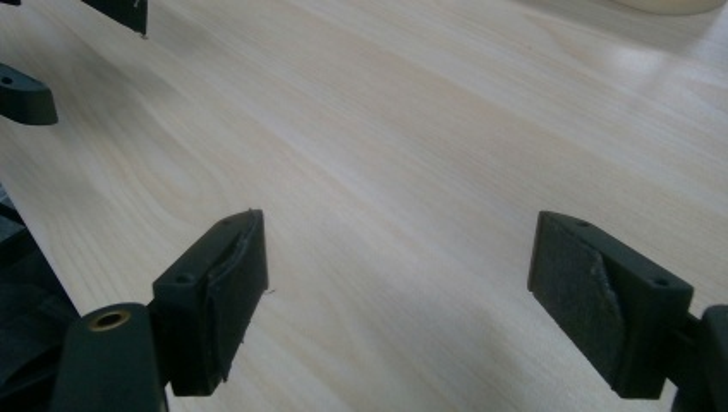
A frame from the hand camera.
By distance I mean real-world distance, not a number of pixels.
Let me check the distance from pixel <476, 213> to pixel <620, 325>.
83 mm
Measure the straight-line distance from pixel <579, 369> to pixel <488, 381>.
29 mm
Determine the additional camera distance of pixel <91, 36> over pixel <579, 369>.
124 mm
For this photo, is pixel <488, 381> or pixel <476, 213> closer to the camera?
pixel <488, 381>
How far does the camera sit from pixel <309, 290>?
140 mm
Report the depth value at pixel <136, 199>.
170 mm
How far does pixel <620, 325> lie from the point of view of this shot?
69 mm
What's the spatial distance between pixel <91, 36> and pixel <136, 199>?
149 mm
